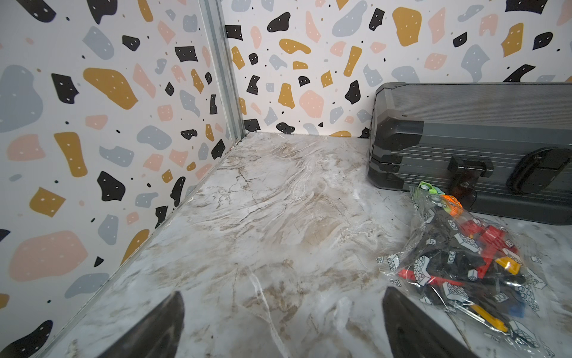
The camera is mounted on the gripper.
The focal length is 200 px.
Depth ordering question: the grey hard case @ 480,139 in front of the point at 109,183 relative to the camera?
Yes.
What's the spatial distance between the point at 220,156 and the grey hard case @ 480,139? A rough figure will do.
472mm.
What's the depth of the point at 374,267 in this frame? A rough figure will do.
216mm.
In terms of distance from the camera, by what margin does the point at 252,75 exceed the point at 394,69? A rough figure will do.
77mm.
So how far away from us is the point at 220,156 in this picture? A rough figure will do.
509mm.
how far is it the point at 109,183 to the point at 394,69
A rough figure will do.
514mm.
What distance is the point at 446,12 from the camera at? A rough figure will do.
332mm.
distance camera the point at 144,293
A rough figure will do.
218mm.
